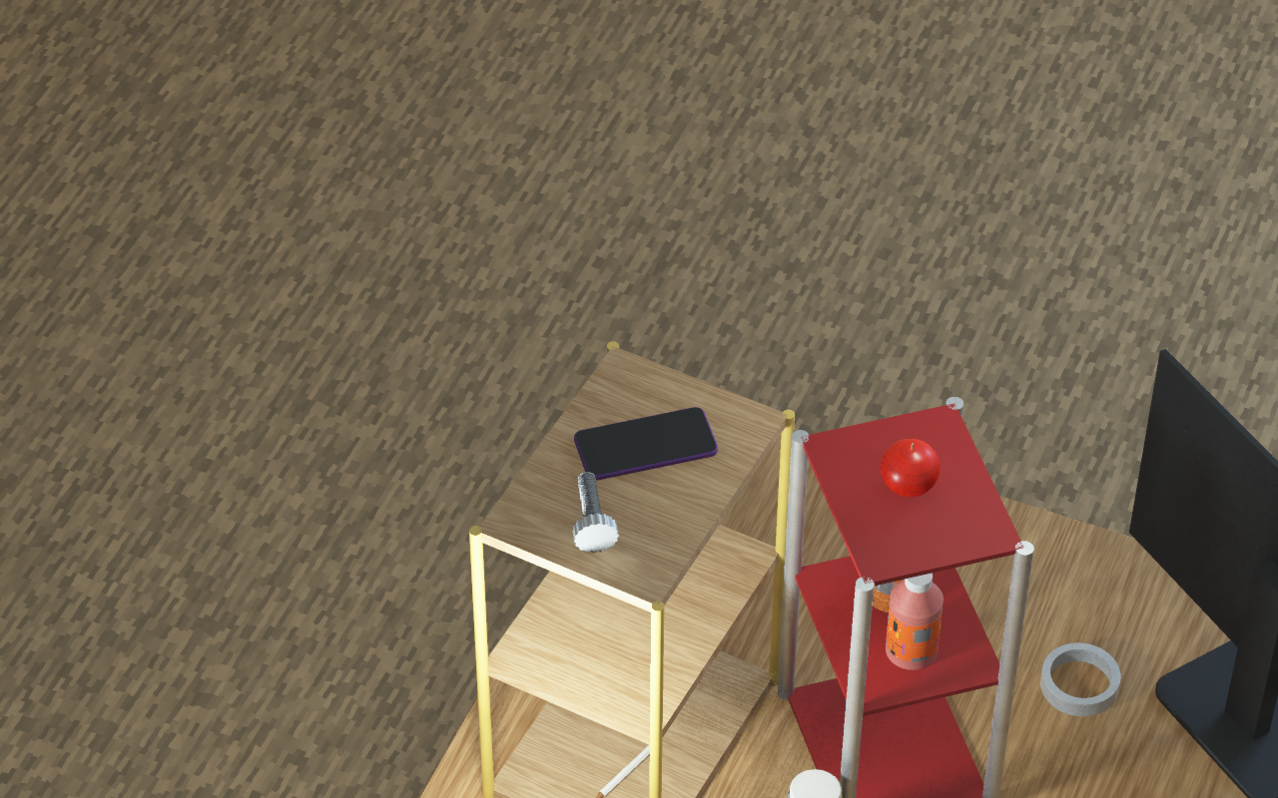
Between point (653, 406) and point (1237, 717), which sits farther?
point (1237, 717)

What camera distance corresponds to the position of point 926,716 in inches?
161.76

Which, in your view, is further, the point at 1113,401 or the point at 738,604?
the point at 1113,401

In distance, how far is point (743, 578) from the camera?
3.939 meters

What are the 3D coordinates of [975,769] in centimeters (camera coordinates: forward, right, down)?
(405.5, 40.4, 44.5)

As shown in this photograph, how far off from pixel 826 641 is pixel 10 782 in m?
1.668

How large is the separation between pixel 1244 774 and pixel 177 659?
1.853 meters

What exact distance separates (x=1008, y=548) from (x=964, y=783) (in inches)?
18.29

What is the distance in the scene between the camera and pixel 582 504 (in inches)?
144.39

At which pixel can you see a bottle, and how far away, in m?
(914, 622), 3.801 m

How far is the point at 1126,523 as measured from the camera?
213.02 inches

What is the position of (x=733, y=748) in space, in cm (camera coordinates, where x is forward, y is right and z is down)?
(408.4, 11.4, 42.3)

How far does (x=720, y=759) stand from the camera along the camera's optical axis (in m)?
4.057

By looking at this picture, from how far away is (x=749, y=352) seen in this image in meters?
5.663

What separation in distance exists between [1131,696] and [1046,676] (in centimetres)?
10.9

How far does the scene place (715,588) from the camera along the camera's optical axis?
3.929 meters

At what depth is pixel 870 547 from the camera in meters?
3.685

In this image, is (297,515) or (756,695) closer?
(756,695)
